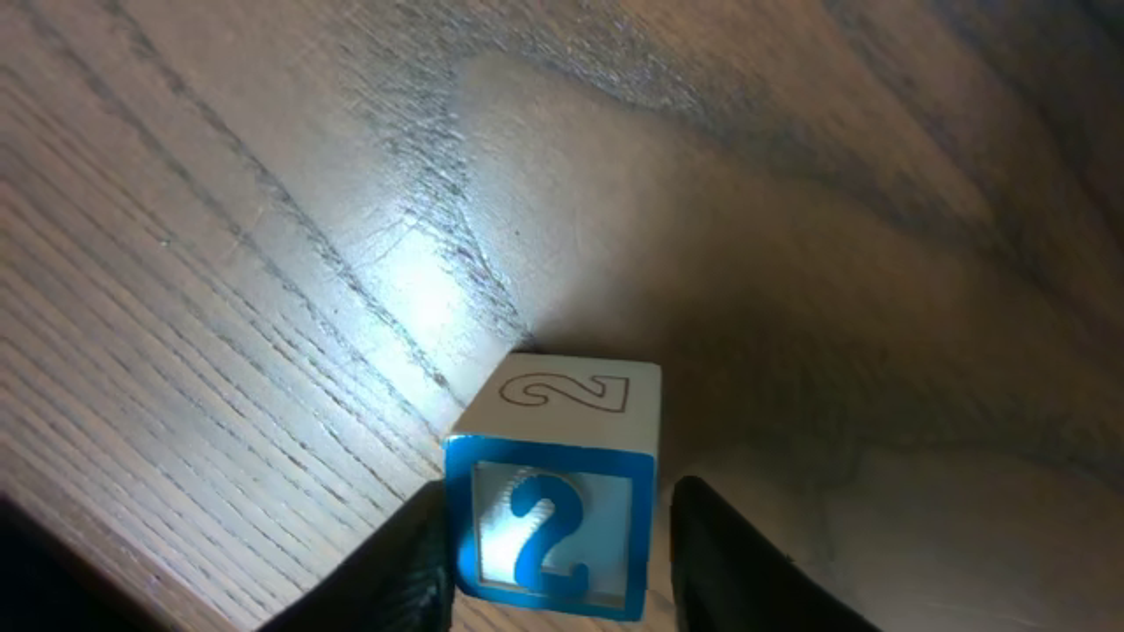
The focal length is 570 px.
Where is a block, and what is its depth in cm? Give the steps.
Pixel: (552, 445)
Edges: (447, 477), (654, 493)
Apparent size = √((654 - 447)² + (493 - 477)²) = 208 px
Physical size ≈ 2.9 cm
Distance = focal length · physical size / apparent size = 570 · 2.9 / 208 = 7.9 cm
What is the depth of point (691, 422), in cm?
10.4
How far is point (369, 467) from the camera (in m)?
0.121
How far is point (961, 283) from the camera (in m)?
0.088
